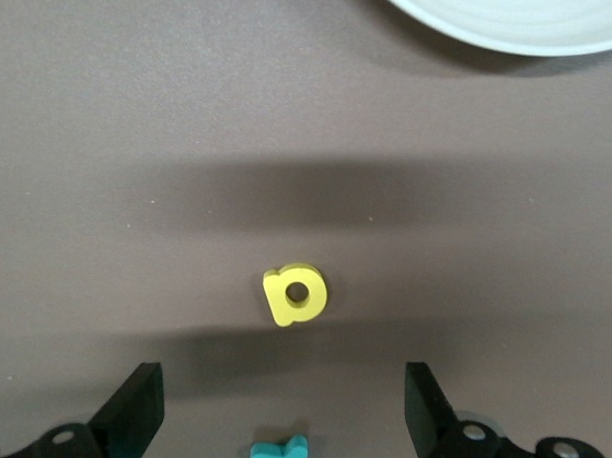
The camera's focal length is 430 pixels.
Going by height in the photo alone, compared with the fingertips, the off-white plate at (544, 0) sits higher.
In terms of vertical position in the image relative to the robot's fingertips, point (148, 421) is further down.
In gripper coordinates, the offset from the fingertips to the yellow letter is 0 mm right, 17 mm up and 21 mm forward.
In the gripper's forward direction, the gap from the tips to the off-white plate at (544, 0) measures 9 mm.
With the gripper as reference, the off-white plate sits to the right.
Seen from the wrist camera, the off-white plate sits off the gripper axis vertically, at 143 mm up.
